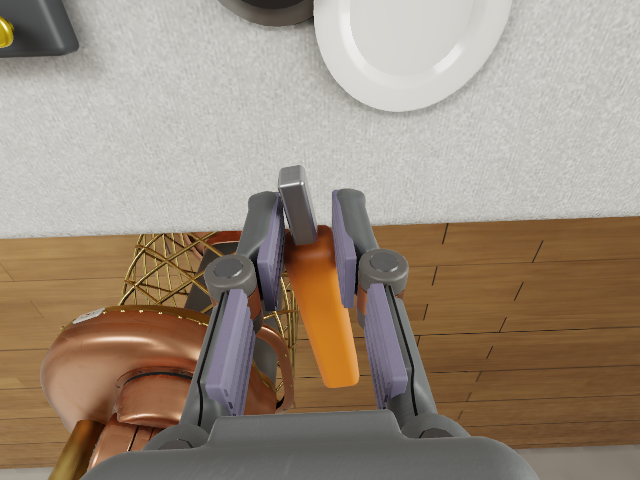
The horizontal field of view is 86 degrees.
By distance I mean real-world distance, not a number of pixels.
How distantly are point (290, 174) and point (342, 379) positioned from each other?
0.421 ft

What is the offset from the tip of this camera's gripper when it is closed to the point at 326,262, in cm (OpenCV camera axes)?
(0.7, 1.1, 0.1)

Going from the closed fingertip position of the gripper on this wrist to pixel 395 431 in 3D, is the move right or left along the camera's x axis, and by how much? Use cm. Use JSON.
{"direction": "right", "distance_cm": 1.7}

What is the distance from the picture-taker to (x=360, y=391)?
226.3cm

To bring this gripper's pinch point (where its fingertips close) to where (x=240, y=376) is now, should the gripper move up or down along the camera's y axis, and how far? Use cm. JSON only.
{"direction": "down", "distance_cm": 3.8}

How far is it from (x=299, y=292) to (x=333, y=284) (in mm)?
15

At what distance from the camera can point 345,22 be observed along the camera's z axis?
0.317 m

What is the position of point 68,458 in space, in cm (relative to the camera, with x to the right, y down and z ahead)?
(-42.7, 37.1, 58.0)

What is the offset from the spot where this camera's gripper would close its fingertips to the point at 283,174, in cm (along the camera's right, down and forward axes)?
(-0.9, -2.2, -1.2)

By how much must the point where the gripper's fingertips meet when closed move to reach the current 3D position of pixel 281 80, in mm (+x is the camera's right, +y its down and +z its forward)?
(-35, -164, 218)

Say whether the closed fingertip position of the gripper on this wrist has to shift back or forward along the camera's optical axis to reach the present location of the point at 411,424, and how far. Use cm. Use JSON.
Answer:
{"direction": "back", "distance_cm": 7.1}

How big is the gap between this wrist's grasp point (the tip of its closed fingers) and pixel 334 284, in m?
0.025

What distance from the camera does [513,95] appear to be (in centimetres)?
37.0

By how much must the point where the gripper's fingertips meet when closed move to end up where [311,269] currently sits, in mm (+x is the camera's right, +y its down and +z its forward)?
(1, 14, 2)

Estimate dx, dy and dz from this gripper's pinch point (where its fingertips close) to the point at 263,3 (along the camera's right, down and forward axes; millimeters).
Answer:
(-43, -200, 155)

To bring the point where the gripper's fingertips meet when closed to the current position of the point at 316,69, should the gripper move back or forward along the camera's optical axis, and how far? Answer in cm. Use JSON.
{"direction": "forward", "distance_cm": 21.3}

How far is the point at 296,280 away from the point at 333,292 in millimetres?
18

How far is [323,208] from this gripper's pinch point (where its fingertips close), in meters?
0.319

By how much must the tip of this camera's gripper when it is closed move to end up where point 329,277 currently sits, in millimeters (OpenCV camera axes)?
(9, 18, 6)

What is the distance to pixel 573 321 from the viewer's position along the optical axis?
186.4cm
